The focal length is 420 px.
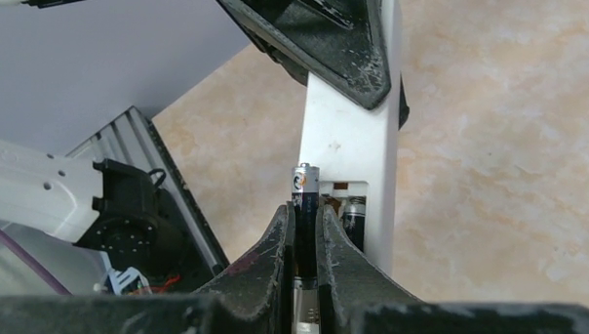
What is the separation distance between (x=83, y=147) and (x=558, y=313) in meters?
0.782

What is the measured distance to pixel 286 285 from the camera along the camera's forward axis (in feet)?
0.272

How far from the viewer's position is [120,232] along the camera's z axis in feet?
1.351

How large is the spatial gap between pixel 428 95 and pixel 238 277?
47.3 cm

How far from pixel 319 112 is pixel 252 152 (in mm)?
411

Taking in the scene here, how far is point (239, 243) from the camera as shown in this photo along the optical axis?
19.96 inches

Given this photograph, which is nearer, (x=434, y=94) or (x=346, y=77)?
(x=346, y=77)

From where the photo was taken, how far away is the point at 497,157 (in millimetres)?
435

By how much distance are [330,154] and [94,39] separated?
591 millimetres

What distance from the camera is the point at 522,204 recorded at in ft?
1.317

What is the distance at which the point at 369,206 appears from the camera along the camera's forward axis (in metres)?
0.150

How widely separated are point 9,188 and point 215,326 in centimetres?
39.1

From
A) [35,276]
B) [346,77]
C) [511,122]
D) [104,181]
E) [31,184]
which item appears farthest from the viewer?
[35,276]

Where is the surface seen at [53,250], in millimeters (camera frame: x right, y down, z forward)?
(-341, 118, 617)

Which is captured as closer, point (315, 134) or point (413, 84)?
point (315, 134)

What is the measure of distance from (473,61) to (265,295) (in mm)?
516

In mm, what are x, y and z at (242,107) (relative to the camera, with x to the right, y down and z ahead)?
(-76, -87, 626)

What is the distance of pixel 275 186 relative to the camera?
1.735 feet

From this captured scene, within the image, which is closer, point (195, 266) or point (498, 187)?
point (498, 187)

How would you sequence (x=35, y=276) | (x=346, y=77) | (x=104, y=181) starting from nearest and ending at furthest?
(x=346, y=77), (x=104, y=181), (x=35, y=276)

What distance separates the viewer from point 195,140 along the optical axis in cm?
62.9

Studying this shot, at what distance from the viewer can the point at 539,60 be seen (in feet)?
1.561

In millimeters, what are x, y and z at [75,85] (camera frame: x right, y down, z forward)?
(-334, -125, 660)
